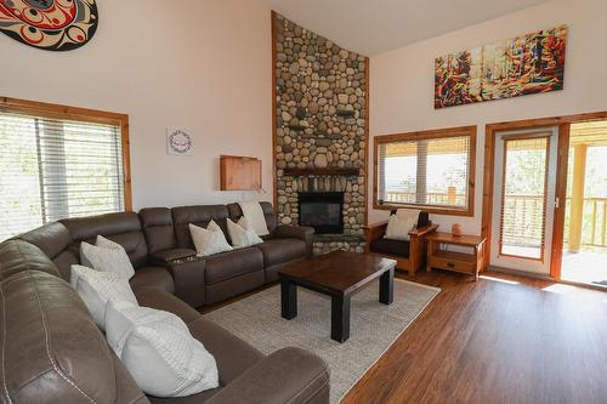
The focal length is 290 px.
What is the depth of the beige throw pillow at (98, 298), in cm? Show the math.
Endpoints: (70, 266), (104, 319)
Real size ≈ 27.2 cm
Apparent size = √((104 - 70)² + (319 - 266)²) = 63 px
Depth = focal length × real size / apparent size = 290 × 27.2 / 63 = 125.2 cm
